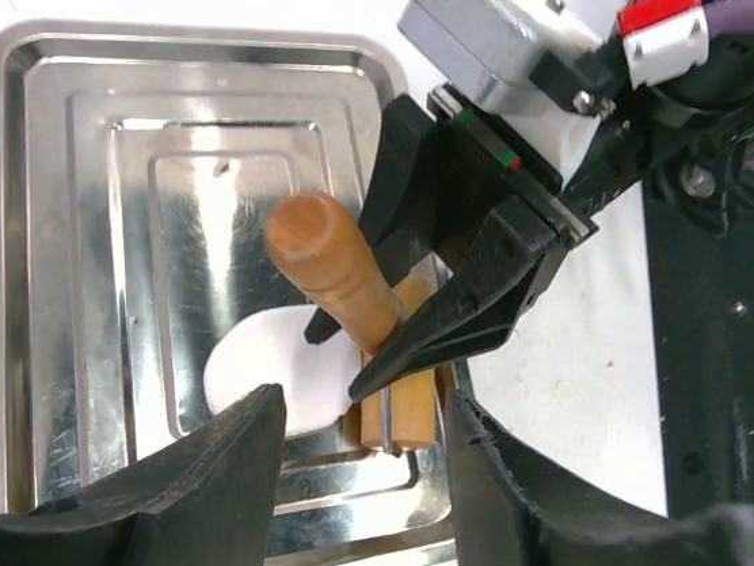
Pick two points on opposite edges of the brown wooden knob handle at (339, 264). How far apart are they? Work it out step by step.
True span ≈ 2.7 cm
Edge pixels: (308, 295), (364, 240)
Span in pixels = √((364 - 308)² + (295 - 240)²) = 78 px
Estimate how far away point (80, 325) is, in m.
0.32
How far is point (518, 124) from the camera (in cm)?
20.2
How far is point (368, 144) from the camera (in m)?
0.40
